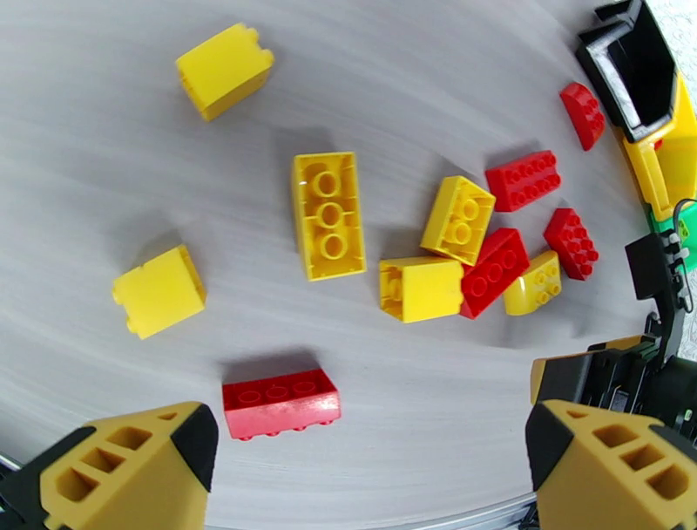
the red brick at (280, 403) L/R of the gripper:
left
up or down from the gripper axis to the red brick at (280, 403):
down
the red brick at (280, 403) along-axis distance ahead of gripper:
64 millimeters
